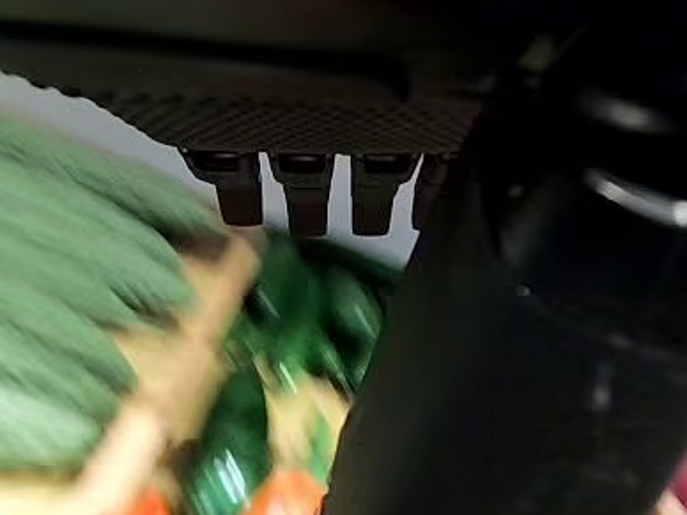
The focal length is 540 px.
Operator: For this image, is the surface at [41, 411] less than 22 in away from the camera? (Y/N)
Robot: Y
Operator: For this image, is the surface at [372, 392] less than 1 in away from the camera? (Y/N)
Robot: N
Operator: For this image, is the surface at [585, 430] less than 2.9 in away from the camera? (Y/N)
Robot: Y
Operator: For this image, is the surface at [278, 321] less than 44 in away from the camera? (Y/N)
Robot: Y
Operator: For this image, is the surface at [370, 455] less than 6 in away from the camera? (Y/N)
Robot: Y
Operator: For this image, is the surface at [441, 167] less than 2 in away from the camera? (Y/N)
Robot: N
